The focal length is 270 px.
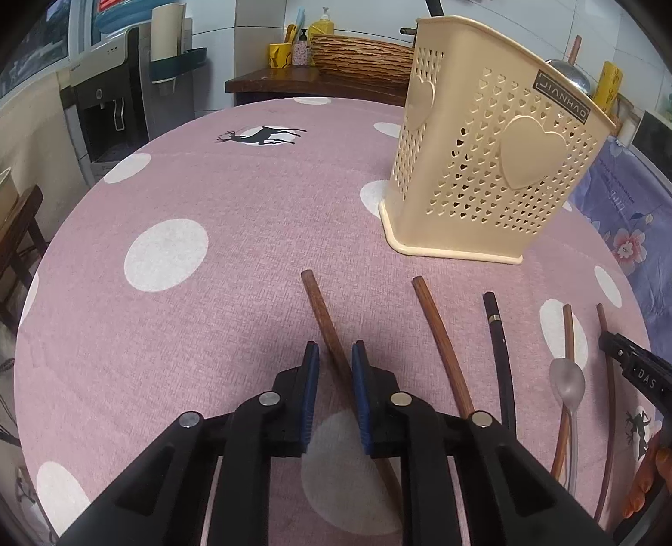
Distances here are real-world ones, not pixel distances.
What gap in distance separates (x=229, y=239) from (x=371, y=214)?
10.9 cm

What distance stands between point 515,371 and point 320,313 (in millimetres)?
130

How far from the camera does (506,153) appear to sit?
4.48 inches

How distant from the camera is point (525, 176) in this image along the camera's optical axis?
4.89 inches

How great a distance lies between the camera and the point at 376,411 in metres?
0.070

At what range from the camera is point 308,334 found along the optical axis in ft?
0.446

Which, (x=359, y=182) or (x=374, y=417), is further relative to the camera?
(x=359, y=182)

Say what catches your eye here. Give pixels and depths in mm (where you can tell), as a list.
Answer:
- black chopstick (500,351): 134 mm
- perforated cream basket (485,186): 137 mm
- thin brown stick (568,337)
- spoon (567,381)

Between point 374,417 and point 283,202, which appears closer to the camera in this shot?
point 374,417

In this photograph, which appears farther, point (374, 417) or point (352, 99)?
point (352, 99)

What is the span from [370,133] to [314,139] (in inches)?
3.41

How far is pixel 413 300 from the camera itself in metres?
0.158

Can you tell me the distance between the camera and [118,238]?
161 millimetres

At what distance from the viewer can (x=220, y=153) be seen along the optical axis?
0.252 meters

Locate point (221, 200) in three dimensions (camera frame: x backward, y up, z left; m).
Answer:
(-0.198, 0.060, 0.094)

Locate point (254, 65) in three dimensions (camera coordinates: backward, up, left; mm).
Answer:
(-674, 724, 281)

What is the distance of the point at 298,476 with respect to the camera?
90mm

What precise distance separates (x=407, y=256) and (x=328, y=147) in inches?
6.80
